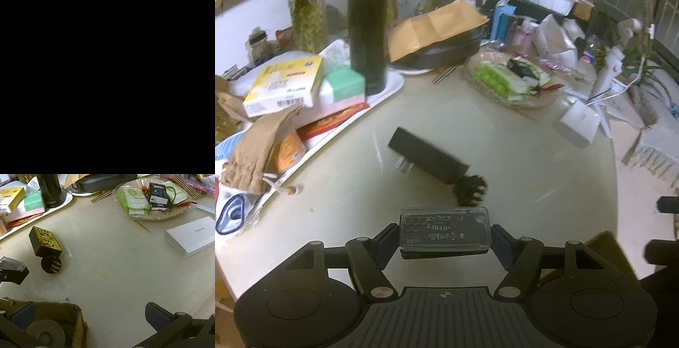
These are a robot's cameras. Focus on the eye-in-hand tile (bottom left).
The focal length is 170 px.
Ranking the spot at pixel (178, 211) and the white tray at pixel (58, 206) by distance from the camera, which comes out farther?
the white tray at pixel (58, 206)
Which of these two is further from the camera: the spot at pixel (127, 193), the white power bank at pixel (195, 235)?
the spot at pixel (127, 193)
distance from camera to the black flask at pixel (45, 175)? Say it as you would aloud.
forty-three centimetres
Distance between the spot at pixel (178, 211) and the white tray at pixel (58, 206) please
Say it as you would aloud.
thirty-seven centimetres
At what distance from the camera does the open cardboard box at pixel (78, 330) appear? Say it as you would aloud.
eighteen centimetres
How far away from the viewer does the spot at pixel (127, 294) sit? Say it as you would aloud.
twenty-nine centimetres
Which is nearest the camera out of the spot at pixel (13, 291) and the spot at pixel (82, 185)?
the spot at pixel (13, 291)
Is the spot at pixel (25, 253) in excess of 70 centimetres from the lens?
no
